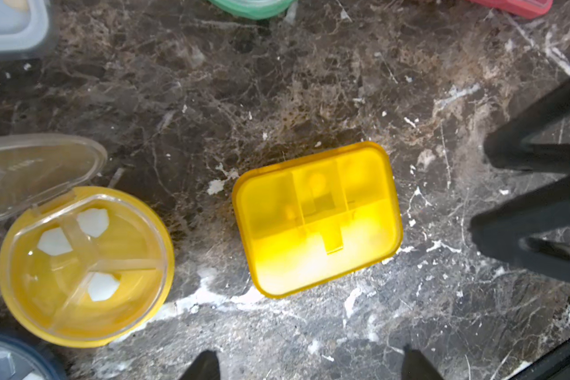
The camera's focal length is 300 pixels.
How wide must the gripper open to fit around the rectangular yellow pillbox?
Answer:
0.096 m.
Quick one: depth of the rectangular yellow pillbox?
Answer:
0.175 m.
